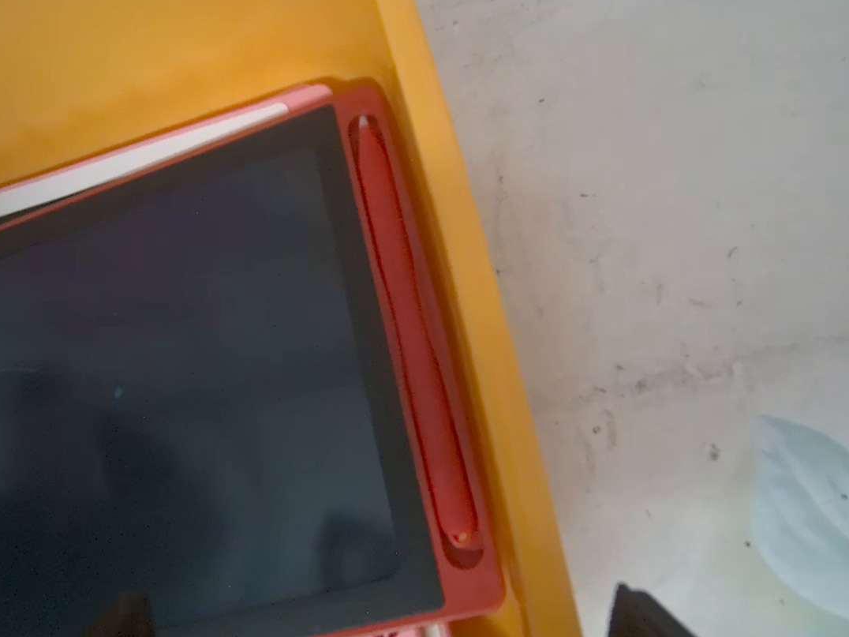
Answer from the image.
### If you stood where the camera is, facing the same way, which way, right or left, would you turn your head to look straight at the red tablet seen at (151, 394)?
left

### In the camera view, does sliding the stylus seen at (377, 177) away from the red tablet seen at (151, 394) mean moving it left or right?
right

